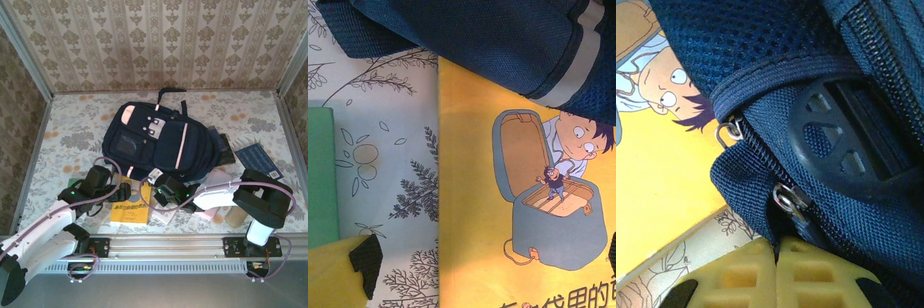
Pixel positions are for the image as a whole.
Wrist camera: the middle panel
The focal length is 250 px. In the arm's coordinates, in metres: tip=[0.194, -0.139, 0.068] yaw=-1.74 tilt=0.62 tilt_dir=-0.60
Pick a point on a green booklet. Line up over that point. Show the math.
Green booklet: at (309, 180)
Going straight down, the gripper lands at: (472, 226)
Offset right in the image: about -0.078 m
Offset up in the image: about 0.026 m
Image right, in the arm's axes = (cos(yaw), sin(yaw)) = (cos(-1.74), sin(-1.74)) = (-0.168, -0.986)
Image up, in the arm's axes = (-sin(yaw), cos(yaw)) = (0.986, -0.168)
Move = offset right * image right + offset up * image up = -0.078 * (-0.168, -0.986) + 0.026 * (0.986, -0.168) = (0.039, 0.073) m
Target = tip + move = (0.194, -0.139) + (0.039, 0.073) = (0.233, -0.066) m
Distance to move = sqrt(0.039^2 + 0.073^2) = 0.083 m
Already lined up (within 0.02 m)? 0.083 >= 0.02, so no
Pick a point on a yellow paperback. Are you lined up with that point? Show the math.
Yellow paperback: at (476, 193)
Going straight down, the gripper lands at: (472, 226)
Offset right in the image: about 0.002 m
Offset up in the image: about 0.018 m
Image right, in the arm's axes = (cos(yaw), sin(yaw)) = (cos(-1.74), sin(-1.74)) = (-0.168, -0.986)
Image up, in the arm's axes = (-sin(yaw), cos(yaw)) = (0.986, -0.168)
Move = offset right * image right + offset up * image up = 0.002 * (-0.168, -0.986) + 0.018 * (0.986, -0.168) = (0.017, -0.005) m
Target = tip + move = (0.194, -0.139) + (0.017, -0.005) = (0.211, -0.144) m
Distance to move = sqrt(0.017^2 + (-0.005)^2) = 0.018 m
Lined up (within 0.02 m)? 0.018 < 0.02, so yes
